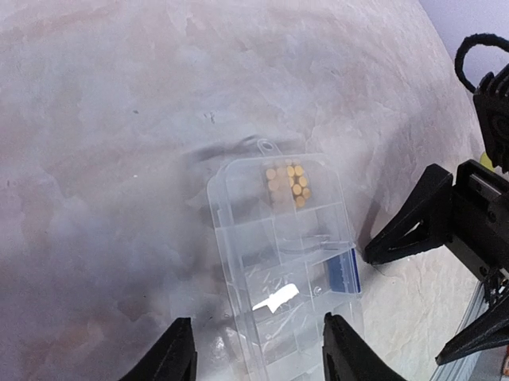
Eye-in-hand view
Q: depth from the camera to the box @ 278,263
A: Depth: 13.8cm.
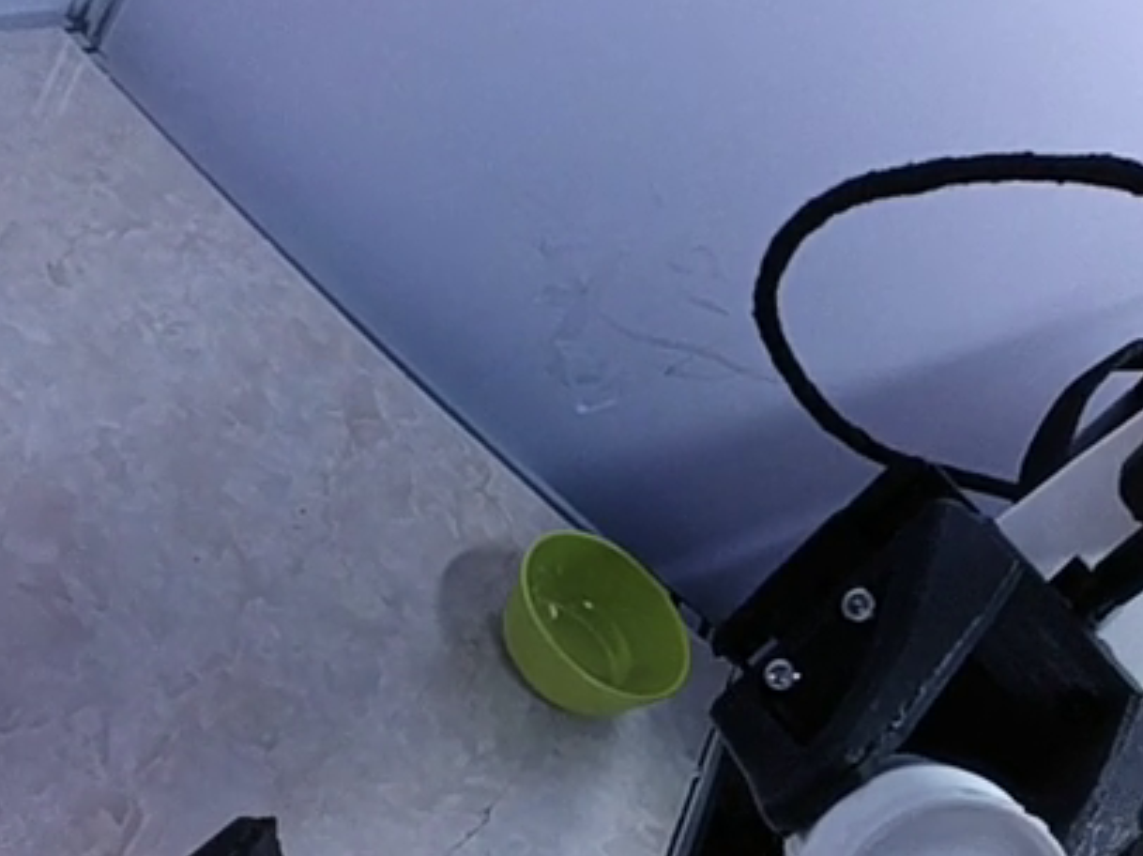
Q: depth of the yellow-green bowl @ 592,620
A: Depth: 58.2cm.
